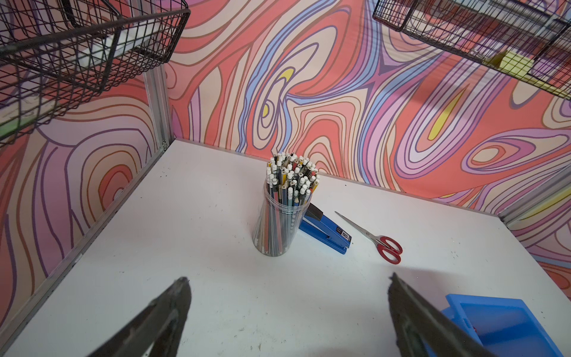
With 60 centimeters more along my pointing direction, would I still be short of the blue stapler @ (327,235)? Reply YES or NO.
NO
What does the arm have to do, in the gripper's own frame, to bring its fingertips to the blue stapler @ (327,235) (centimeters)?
Move the gripper 9.4 centimeters right, 23.2 centimeters down and 28.6 centimeters forward.
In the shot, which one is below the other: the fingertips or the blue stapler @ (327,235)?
The fingertips appear below the blue stapler @ (327,235) in the shot.
